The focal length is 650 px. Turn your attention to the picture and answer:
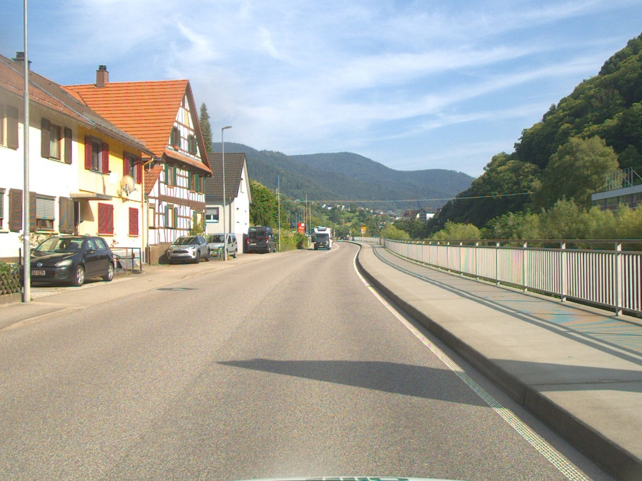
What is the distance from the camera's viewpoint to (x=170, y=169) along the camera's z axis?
40072 mm

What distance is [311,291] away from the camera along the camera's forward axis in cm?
1975

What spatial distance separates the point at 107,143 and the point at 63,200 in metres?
5.26

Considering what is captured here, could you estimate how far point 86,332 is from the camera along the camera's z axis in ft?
35.5

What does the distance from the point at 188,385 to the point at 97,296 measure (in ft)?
36.2

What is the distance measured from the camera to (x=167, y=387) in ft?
22.0

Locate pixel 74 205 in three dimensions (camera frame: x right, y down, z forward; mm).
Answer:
(-9614, -1314, 25239)

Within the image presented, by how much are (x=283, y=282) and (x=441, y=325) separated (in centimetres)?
1341

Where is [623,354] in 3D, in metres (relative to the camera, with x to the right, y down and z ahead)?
(3.49, 1.25, 7.47)

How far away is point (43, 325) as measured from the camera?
11523 mm

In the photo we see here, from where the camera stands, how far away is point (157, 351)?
908 cm

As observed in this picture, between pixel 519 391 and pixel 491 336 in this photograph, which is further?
pixel 491 336

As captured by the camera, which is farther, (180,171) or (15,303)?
(180,171)

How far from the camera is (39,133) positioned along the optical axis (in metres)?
22.7

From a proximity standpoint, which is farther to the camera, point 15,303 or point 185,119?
point 185,119

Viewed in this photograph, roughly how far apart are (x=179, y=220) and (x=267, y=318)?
2980cm

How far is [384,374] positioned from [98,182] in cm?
2306

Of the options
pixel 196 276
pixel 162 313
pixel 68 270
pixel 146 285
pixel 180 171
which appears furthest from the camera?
pixel 180 171

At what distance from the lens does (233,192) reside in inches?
2285

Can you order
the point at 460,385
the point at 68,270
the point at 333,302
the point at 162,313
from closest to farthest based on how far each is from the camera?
the point at 460,385, the point at 162,313, the point at 333,302, the point at 68,270

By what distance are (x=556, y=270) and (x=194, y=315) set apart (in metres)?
7.57

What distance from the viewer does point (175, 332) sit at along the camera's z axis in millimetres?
10724

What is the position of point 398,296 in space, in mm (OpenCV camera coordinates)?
(1899, 1323, 15927)
